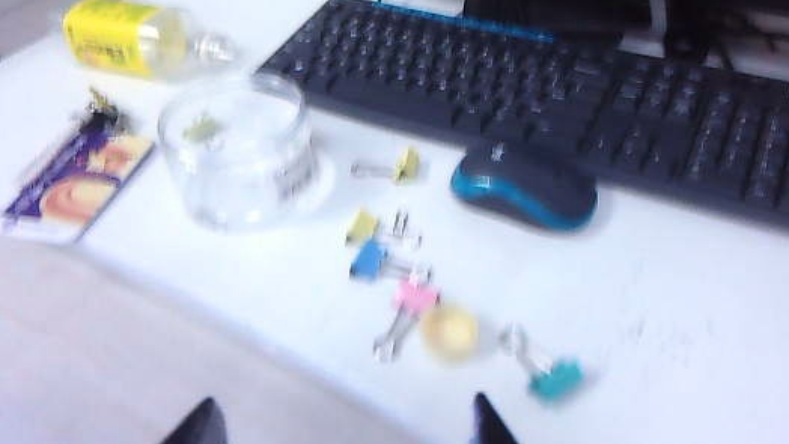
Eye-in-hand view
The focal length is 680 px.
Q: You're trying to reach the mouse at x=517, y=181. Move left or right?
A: right
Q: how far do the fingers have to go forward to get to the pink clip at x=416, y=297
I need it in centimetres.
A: Approx. 23.0 centimetres.
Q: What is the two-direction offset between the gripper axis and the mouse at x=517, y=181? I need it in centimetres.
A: Right: 6.7 centimetres / down: 17.1 centimetres.
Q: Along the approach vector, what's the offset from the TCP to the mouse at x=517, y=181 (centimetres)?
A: Approximately 29.9 centimetres.
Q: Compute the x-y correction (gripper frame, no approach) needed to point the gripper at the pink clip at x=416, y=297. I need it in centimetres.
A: Right: 0.4 centimetres / down: 20.7 centimetres.
